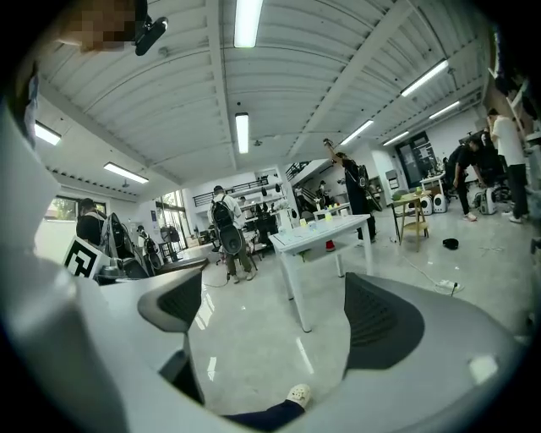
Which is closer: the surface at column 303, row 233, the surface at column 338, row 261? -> Measured from the camera, the closer of the surface at column 303, row 233 and the surface at column 338, row 261 is the surface at column 303, row 233.
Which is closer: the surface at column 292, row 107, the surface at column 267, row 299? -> Measured from the camera, the closer of the surface at column 292, row 107 and the surface at column 267, row 299 is the surface at column 267, row 299.
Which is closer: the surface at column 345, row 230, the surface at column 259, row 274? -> Measured from the camera, the closer of the surface at column 345, row 230 and the surface at column 259, row 274 is the surface at column 345, row 230.
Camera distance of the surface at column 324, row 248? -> Measured from the camera, the surface at column 324, row 248 is 108 centimetres away.
